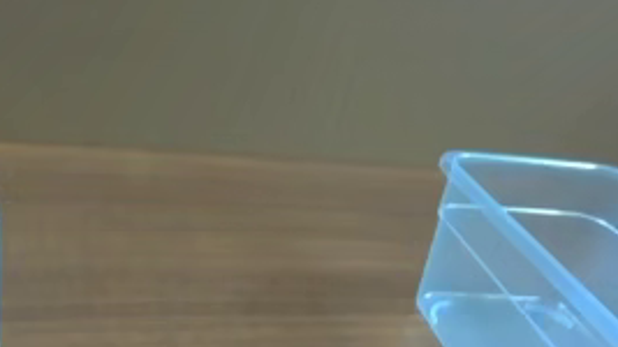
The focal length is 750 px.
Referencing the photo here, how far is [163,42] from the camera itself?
0.589 m

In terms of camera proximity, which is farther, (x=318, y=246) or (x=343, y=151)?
(x=343, y=151)

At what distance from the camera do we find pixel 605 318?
0.323 m

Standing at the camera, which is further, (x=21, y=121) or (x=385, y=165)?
(x=385, y=165)

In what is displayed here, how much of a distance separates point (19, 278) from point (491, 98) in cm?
45.2

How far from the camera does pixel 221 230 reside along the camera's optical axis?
522mm

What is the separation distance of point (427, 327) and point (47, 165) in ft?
0.996

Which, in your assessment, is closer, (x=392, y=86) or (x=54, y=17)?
(x=54, y=17)

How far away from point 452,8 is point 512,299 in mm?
330

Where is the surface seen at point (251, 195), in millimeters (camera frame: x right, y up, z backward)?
(-46, -18, -580)

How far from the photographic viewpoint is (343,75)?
0.648 meters

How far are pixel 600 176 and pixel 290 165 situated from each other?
0.255 metres

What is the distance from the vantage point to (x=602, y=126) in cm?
75.2

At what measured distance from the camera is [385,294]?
1.602 feet

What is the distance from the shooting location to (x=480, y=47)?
26.59 inches

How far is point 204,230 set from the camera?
51.7 cm

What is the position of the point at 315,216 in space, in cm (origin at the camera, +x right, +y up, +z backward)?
(0.4, -3.3, -57.4)

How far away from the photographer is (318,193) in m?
0.611

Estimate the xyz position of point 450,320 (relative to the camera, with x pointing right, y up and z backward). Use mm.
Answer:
(81, -86, -444)

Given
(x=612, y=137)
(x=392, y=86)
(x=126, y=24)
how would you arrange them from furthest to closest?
(x=612, y=137) > (x=392, y=86) > (x=126, y=24)

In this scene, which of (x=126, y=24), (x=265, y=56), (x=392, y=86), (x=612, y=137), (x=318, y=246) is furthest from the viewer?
(x=612, y=137)

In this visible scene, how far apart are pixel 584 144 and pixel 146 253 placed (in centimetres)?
46.6

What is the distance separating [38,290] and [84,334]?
4.7 cm
